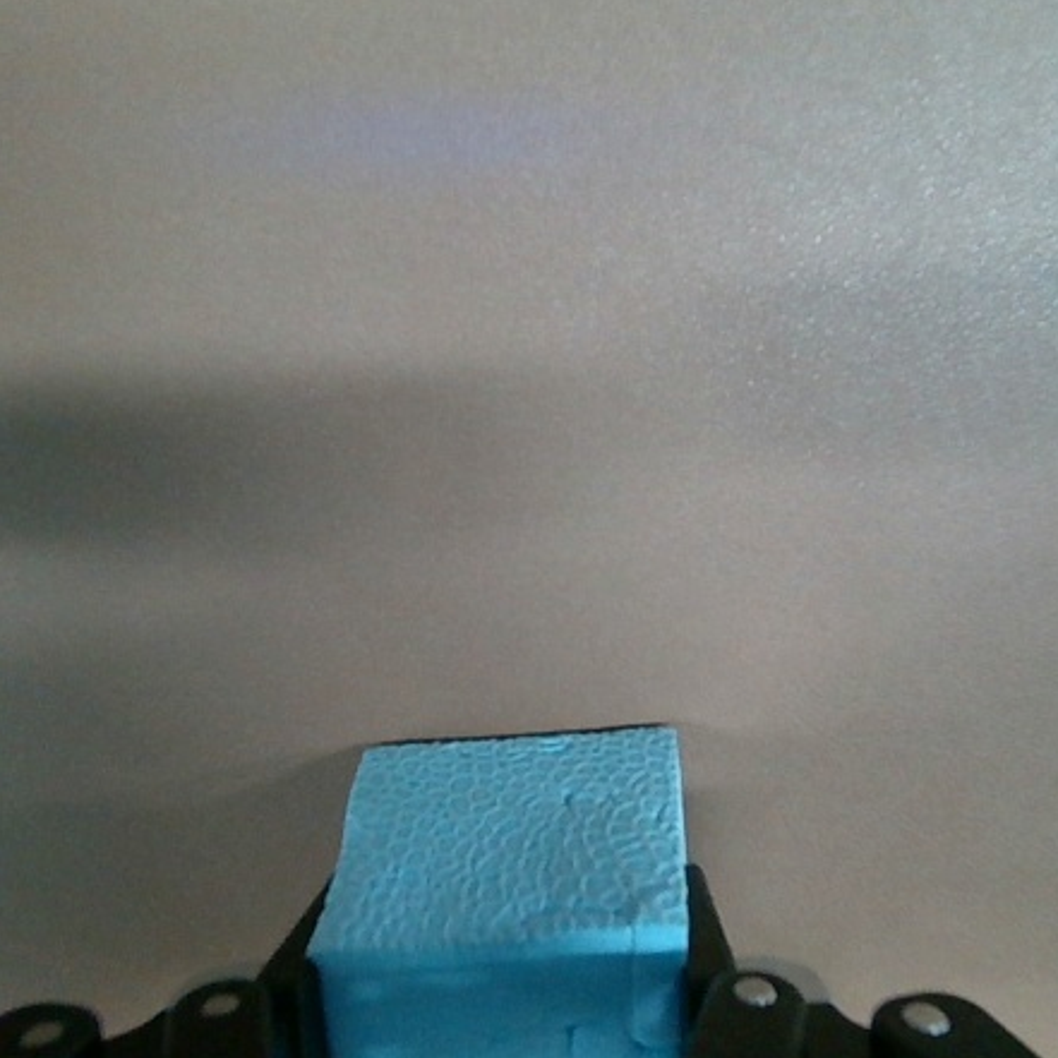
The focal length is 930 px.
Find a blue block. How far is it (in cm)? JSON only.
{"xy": [502, 939], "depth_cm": 12.6}
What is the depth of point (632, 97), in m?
0.150
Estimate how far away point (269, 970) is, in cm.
12.3
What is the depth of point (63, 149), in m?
0.153
